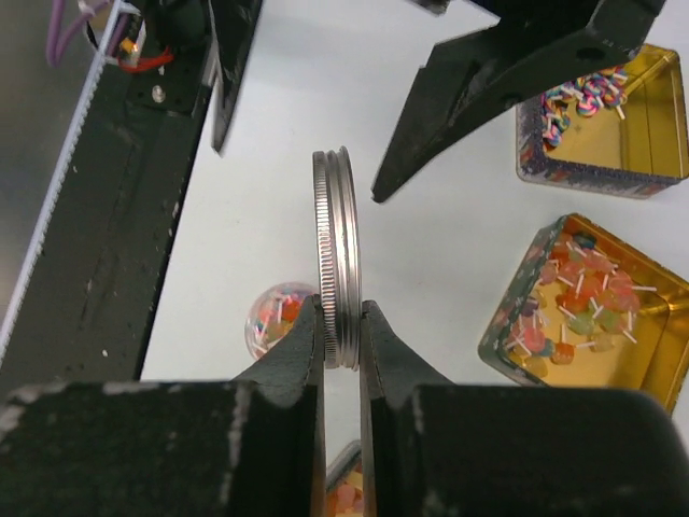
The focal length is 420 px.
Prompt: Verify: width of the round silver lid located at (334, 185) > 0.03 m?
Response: no

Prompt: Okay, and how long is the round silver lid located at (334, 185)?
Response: 0.071 m

